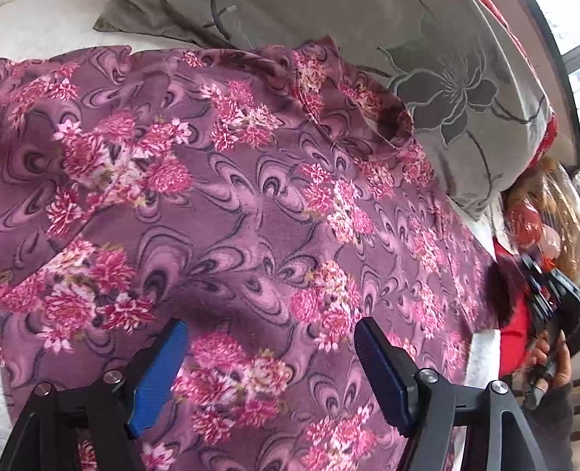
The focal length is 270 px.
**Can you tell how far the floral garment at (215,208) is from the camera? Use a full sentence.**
From the lens, the floral garment at (215,208) is about 14.0 centimetres away.

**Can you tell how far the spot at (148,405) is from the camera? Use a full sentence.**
From the lens, the spot at (148,405) is about 6.2 centimetres away.

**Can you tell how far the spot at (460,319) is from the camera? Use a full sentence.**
From the lens, the spot at (460,319) is about 28.3 centimetres away.

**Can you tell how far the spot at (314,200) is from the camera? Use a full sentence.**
From the lens, the spot at (314,200) is about 18.2 centimetres away.

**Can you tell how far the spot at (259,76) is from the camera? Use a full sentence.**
From the lens, the spot at (259,76) is about 18.1 centimetres away.

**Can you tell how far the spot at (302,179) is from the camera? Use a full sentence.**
From the lens, the spot at (302,179) is about 18.2 centimetres away.

